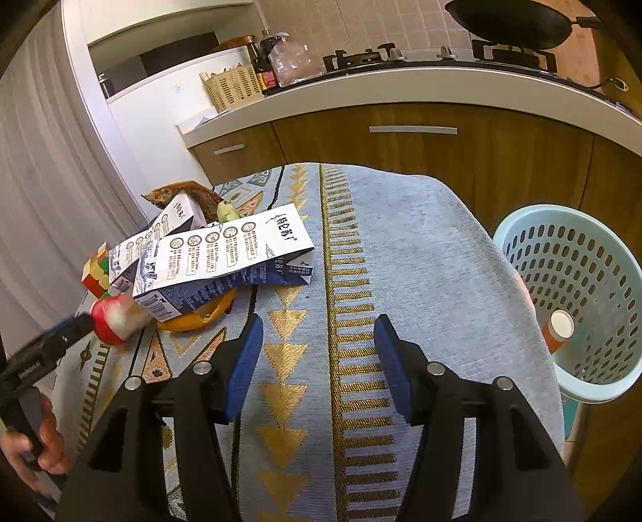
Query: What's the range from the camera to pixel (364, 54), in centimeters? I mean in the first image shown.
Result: 47.6 cm
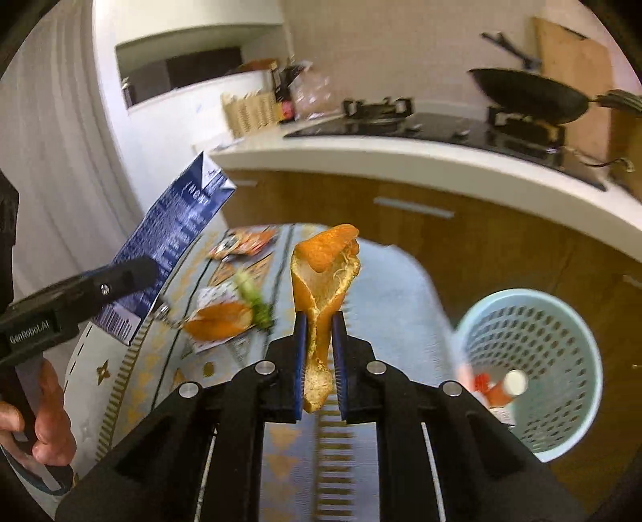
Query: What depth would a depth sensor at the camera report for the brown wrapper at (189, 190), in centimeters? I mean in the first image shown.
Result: 22.9 cm
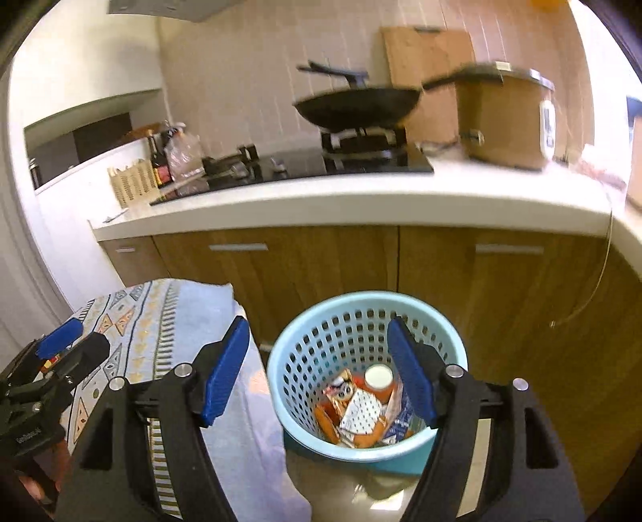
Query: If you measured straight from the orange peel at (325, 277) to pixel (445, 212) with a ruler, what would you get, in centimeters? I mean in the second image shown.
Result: 32.2 cm
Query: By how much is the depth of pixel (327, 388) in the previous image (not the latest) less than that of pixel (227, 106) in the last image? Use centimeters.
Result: 73.1 cm
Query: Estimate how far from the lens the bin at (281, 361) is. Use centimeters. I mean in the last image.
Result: 33.3 cm
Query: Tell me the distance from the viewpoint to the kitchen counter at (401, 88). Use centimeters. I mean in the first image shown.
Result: 27.5 cm
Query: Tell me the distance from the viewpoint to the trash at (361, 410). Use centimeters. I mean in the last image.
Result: 36.2 cm
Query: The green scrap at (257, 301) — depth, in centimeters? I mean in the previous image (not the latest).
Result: 27.1 cm
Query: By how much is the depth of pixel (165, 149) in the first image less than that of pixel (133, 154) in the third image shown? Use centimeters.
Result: 14.5 cm
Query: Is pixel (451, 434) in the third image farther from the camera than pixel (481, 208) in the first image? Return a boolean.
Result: false
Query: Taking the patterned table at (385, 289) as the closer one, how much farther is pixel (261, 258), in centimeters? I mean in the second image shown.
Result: 8.3 cm
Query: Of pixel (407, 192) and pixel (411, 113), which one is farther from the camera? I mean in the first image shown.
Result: pixel (411, 113)
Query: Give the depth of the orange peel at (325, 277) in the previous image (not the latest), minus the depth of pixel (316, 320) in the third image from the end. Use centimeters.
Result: -3.8 cm
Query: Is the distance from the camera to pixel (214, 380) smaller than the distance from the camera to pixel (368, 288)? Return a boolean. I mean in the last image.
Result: true
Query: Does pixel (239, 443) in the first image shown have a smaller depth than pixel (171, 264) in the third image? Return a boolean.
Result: true
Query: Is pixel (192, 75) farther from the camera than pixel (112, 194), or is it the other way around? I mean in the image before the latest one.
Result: pixel (192, 75)
